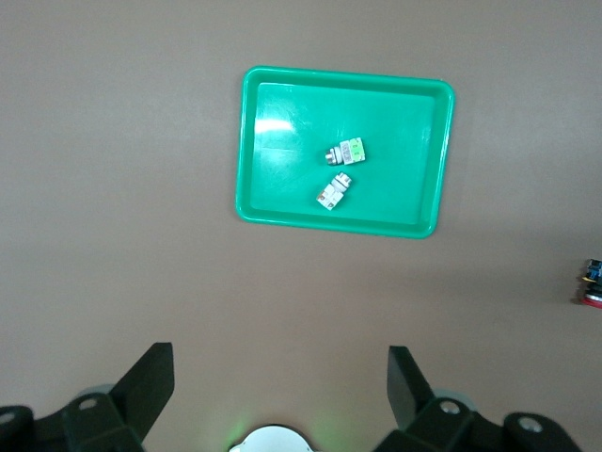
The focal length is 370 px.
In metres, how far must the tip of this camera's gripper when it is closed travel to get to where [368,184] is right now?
0.49

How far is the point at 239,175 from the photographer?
2.000 feet

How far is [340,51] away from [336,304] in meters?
0.43

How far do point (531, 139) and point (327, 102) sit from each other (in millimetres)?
341

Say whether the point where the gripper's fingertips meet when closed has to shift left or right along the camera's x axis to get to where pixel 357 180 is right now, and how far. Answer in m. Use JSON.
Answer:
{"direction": "right", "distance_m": 0.102}

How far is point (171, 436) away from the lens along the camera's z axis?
0.73m

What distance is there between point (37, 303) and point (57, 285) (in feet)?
0.19

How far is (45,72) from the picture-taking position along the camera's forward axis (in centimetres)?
61.8

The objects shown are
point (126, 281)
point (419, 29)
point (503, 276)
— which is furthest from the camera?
point (126, 281)

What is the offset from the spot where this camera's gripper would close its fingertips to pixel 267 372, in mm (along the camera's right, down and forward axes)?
(-59, 209, 530)

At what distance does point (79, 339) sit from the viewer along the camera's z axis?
70.4 cm

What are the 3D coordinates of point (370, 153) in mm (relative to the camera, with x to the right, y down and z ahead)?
(111, -129, 612)

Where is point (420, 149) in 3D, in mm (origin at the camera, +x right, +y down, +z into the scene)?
(195, -134, 606)

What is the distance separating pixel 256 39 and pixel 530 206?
0.54 meters

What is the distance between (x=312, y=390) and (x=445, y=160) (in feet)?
1.58

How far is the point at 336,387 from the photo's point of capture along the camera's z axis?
69.2cm

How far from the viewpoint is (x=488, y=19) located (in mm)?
566

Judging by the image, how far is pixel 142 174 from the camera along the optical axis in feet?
2.10

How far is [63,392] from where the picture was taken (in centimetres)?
72.7

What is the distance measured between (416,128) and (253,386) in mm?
557

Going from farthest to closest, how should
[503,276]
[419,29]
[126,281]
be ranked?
[126,281] → [503,276] → [419,29]

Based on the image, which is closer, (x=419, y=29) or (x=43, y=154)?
(x=419, y=29)

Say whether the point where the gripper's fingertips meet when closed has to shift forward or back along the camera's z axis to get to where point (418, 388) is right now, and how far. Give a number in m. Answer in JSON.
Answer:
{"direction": "back", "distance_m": 0.047}

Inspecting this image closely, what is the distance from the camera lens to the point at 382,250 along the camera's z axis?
640mm

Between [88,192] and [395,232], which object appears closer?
[395,232]

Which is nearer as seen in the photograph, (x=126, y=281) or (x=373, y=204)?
(x=373, y=204)

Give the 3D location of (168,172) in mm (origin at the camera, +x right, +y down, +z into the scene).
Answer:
(-237, -100, 637)
